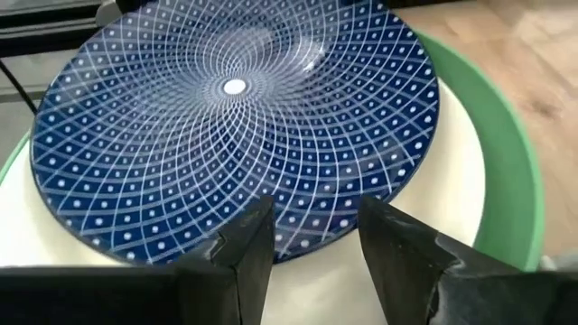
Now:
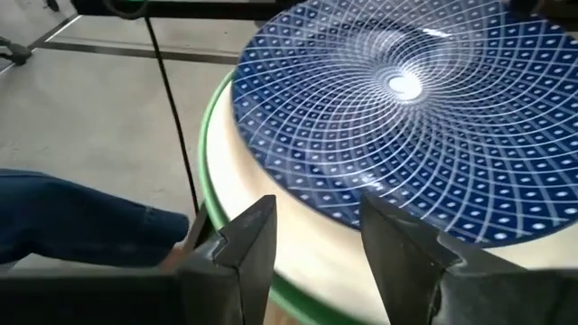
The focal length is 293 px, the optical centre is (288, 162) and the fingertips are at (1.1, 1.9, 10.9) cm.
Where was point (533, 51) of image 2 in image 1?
[365, 33]
